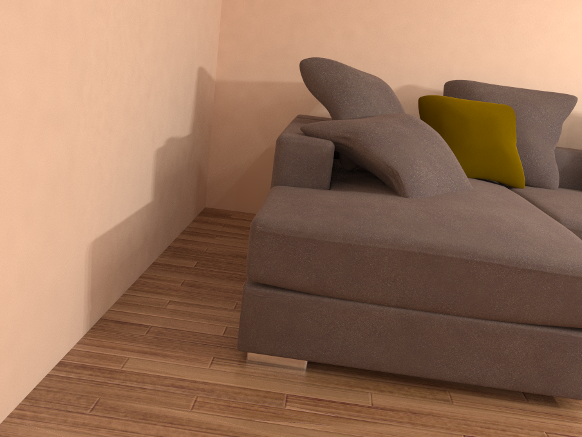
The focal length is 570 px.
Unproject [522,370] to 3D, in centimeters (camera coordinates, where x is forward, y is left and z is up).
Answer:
(198, -80, -53)

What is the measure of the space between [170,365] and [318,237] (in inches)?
27.2

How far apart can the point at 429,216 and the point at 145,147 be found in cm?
129

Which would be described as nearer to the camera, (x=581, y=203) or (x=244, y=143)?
(x=581, y=203)

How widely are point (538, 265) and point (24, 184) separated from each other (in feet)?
5.25

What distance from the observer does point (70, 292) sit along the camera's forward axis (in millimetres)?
1963

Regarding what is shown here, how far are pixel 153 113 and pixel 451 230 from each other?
1440mm

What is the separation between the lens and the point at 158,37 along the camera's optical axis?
8.35 feet

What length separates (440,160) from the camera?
2588mm

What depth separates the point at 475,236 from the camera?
198 cm

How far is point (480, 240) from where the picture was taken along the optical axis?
196 centimetres

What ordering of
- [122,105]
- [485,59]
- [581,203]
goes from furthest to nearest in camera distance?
1. [485,59]
2. [581,203]
3. [122,105]

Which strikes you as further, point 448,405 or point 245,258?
point 245,258

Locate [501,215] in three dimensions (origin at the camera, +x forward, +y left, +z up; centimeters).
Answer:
(225, -83, 1)

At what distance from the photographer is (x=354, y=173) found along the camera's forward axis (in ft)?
9.60

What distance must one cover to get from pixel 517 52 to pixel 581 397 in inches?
95.9

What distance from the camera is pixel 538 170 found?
10.6ft

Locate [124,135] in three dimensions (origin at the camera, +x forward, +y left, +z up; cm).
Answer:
(228, 66, 33)

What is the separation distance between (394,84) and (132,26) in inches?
80.9

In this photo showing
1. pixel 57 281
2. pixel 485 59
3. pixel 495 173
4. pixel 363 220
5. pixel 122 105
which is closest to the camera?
pixel 57 281

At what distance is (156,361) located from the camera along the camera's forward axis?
2.02 meters

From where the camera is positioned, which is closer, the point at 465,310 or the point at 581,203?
the point at 465,310

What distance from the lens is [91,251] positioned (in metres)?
2.10
